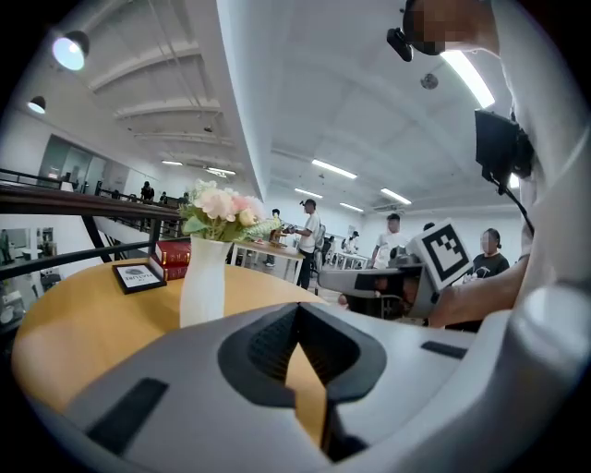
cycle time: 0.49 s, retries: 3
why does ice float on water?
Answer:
Ice is less dense than liquid water, so it floats.
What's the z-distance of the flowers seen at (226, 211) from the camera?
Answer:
0.20 metres
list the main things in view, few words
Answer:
Table, vase, flowers, red books, framed card, people, grippers, ceiling lights
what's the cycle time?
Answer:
The cycle time is 0.49 s.
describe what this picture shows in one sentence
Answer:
A wide-angle gripper view of a round wooden table holding a white vase of pale flowers, some red books and a small framed card, with people in a large bright room behind.
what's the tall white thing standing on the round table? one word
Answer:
Vase
